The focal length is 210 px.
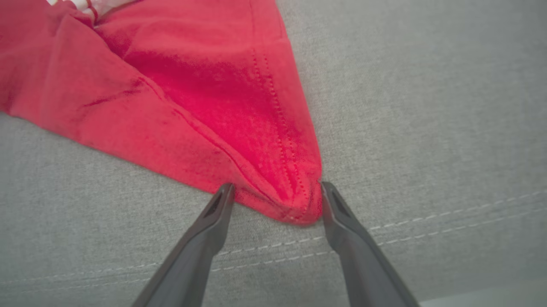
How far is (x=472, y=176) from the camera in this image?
0.094m

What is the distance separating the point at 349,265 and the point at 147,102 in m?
0.130

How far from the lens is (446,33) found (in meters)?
0.107

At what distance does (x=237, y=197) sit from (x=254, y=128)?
1.46 inches

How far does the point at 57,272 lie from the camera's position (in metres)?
0.112

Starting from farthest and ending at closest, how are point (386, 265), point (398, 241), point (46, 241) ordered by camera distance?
point (46, 241) → point (398, 241) → point (386, 265)

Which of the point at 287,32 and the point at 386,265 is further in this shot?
the point at 287,32

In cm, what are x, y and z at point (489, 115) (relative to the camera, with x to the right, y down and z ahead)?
(10.3, -2.7, 9.6)

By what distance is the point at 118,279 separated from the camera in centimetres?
10.9

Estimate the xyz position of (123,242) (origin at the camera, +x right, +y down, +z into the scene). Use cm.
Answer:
(-8.2, 3.9, 11.4)

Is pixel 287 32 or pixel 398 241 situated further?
pixel 287 32

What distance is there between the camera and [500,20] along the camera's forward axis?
104 mm

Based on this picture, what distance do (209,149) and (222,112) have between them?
2.4cm

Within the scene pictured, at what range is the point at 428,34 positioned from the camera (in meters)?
0.109

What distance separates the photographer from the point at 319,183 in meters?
0.102

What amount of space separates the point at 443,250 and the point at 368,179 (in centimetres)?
4.6

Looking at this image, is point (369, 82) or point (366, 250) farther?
point (369, 82)

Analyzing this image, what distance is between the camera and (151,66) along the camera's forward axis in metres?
0.122

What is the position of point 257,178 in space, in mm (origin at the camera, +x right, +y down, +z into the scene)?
(-8, 4, 103)

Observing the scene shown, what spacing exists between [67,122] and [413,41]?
20.7cm

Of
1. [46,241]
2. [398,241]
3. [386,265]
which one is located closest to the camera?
[386,265]

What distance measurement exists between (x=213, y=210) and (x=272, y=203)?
0.028m

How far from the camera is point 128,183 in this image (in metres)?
0.119
